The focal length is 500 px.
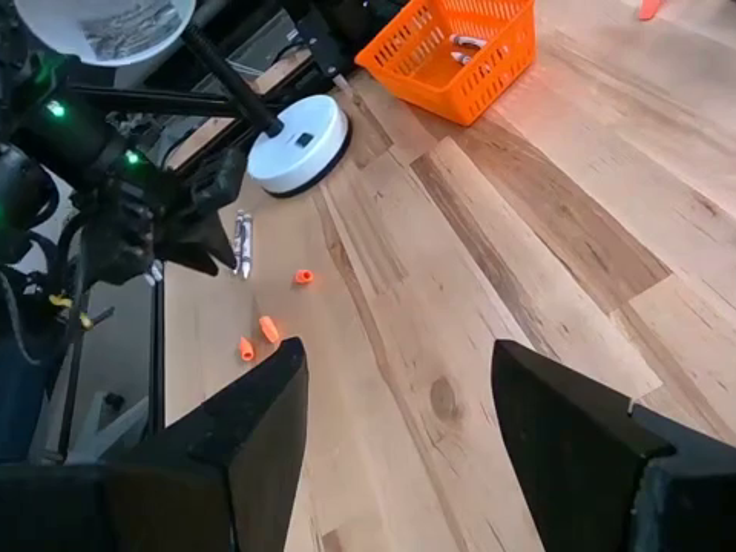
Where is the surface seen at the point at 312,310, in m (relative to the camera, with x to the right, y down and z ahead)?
(-0.048, 0.030, 0.429)

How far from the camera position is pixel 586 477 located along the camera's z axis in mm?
70

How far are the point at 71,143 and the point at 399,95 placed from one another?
30.1 cm

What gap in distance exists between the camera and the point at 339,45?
60.2cm

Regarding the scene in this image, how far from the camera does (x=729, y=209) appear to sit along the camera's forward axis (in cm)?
28.4

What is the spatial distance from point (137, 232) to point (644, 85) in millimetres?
386

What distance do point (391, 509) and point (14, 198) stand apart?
32.1 cm

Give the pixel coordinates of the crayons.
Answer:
[241, 246]

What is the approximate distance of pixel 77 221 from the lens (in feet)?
1.22

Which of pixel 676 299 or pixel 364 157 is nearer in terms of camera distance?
pixel 676 299

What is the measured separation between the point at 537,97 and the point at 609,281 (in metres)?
0.19

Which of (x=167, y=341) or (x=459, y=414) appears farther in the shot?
(x=167, y=341)

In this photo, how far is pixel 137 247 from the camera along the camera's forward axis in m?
0.36

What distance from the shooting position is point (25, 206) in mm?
336

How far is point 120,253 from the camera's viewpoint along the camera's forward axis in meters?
0.35

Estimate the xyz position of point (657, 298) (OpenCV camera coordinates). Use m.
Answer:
(0.163, 0.013, 0.280)

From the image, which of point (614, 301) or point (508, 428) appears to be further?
point (614, 301)

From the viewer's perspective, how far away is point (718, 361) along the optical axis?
0.25 m
